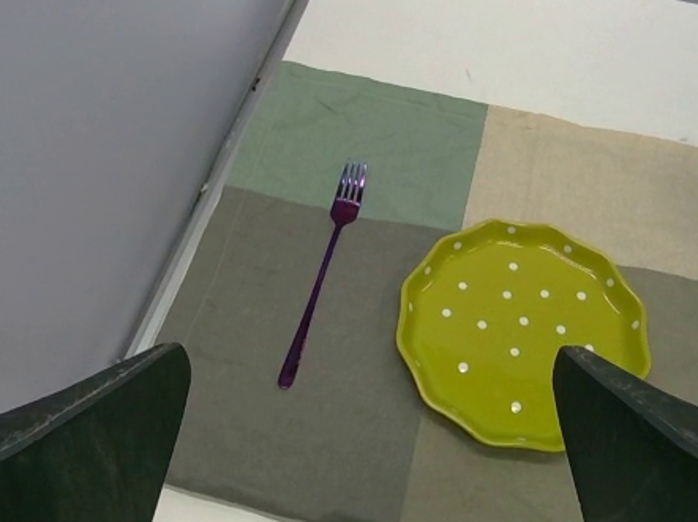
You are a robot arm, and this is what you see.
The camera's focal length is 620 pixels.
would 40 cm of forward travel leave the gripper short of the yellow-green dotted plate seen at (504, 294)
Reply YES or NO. NO
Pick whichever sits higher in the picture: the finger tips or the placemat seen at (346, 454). the finger tips
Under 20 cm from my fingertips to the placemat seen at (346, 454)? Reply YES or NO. NO
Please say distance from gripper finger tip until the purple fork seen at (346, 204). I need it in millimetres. 406 mm
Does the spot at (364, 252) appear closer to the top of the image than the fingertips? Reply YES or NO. YES
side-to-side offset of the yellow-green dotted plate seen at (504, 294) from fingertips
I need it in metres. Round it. 0.09 m right
